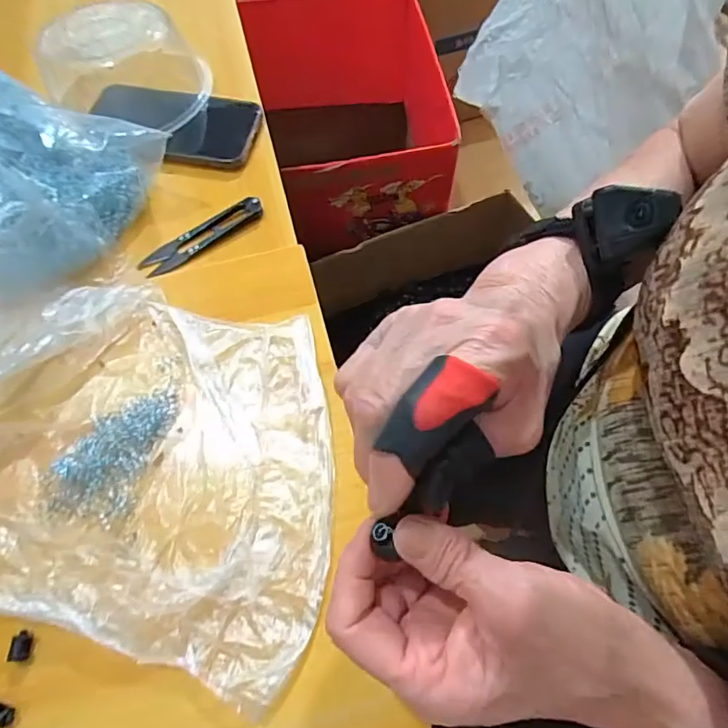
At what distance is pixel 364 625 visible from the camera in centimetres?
18.1

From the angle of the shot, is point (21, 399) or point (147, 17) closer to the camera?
point (21, 399)

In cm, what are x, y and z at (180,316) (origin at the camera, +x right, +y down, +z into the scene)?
(-12.9, -3.4, 35.1)

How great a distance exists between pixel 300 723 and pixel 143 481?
15.9 centimetres

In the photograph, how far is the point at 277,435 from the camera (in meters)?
0.315

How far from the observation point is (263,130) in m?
0.428

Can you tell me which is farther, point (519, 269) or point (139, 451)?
point (139, 451)

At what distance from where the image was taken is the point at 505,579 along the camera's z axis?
171 mm

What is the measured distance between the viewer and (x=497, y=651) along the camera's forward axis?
0.557ft

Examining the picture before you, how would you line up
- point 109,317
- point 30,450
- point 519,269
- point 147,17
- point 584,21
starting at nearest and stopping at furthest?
point 519,269 → point 30,450 → point 109,317 → point 147,17 → point 584,21

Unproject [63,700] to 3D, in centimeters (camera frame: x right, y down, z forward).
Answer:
(-15.7, 17.5, 26.0)

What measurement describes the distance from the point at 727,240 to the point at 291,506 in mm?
245

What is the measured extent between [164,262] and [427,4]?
785mm

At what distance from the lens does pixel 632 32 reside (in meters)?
0.505

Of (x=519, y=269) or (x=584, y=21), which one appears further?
(x=584, y=21)

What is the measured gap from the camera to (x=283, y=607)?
0.273 m

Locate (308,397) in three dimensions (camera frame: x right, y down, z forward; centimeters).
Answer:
(-3.6, 2.1, 32.1)

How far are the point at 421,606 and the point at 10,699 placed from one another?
0.227 metres

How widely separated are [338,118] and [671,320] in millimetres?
880

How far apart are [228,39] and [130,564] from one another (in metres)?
0.756

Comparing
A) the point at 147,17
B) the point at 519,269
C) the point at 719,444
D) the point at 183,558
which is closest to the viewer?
the point at 719,444

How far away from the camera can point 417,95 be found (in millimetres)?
912

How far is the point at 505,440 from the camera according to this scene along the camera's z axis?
205mm
